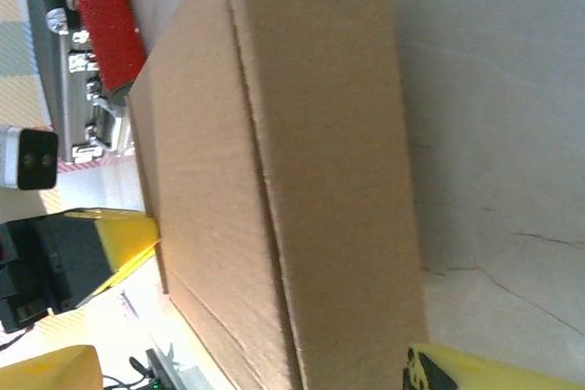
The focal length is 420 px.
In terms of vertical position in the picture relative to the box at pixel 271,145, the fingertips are further down.
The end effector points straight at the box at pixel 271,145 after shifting 0.4cm to the right and 4.5cm up.
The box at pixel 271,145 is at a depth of 9.1cm.
